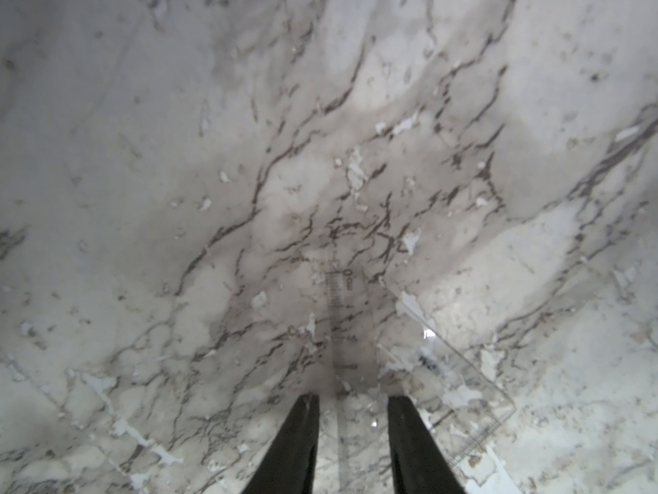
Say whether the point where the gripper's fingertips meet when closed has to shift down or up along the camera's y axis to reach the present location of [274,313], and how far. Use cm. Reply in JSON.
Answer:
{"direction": "up", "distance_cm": 3.2}

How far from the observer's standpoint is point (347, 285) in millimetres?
86

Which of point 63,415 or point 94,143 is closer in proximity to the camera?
point 94,143

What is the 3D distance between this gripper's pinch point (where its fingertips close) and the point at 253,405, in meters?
0.035

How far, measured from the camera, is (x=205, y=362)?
9.5 centimetres

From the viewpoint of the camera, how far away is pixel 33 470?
11.0cm

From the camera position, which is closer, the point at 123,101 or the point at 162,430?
the point at 123,101

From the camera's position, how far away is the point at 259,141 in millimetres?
78

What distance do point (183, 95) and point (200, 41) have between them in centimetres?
1.3

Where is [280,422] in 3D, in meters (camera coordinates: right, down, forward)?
(-0.017, 0.059, 0.099)

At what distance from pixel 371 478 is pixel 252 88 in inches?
5.10

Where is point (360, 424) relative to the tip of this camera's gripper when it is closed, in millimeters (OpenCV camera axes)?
(3, 8, 4)

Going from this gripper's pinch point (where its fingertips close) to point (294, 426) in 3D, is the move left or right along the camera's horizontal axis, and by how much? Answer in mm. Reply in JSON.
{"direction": "left", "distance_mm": 18}

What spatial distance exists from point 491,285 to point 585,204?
0.034 meters

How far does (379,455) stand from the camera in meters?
0.100

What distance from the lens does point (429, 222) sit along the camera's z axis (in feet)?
0.261

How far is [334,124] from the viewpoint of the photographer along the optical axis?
2.97 inches

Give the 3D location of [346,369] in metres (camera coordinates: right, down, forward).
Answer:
(0.006, 0.039, 0.093)

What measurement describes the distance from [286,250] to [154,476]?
0.098m

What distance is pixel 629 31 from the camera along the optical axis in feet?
0.213

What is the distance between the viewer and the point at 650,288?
0.079m

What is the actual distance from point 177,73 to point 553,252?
4.56 inches

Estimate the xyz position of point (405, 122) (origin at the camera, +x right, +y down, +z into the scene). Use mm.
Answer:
(21, -31, 74)

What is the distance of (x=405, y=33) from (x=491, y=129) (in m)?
0.032
